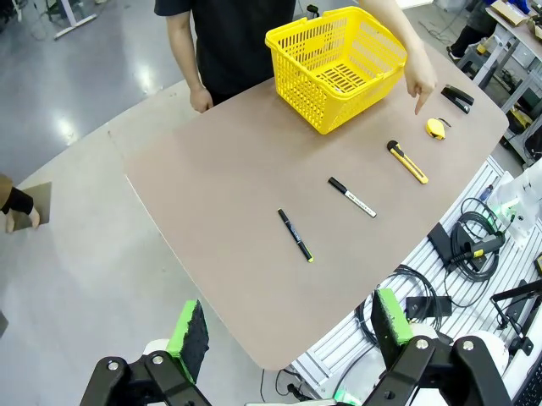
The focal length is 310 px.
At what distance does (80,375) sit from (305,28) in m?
1.768

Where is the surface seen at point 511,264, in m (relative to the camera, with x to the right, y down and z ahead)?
(0.831, 0.204, 0.801)

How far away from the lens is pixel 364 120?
791mm

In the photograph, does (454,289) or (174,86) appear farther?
(174,86)

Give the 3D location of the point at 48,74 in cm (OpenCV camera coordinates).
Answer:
(-195.5, -116.2, 203.5)

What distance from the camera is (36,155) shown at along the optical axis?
1.693 meters

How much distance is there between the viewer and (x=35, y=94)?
1931 mm

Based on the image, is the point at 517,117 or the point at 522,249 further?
the point at 517,117

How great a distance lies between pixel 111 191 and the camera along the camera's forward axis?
63.38 inches

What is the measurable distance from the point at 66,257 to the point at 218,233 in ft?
4.308

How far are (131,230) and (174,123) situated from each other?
726 millimetres

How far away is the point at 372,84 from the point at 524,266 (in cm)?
86.2

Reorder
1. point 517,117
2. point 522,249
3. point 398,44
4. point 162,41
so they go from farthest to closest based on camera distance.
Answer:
point 162,41
point 517,117
point 522,249
point 398,44

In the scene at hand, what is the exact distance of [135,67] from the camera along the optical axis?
2074 mm

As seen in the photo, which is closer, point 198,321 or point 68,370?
point 198,321

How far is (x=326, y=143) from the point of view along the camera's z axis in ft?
2.458

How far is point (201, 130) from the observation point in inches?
29.12

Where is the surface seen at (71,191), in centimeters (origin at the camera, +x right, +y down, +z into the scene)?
(-119.6, -8.1, 158.9)

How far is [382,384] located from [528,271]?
1158mm

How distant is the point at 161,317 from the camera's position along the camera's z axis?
1.366 m

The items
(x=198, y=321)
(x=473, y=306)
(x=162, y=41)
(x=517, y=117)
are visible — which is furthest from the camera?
(x=162, y=41)

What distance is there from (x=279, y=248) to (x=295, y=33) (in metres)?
0.519

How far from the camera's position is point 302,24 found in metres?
0.667
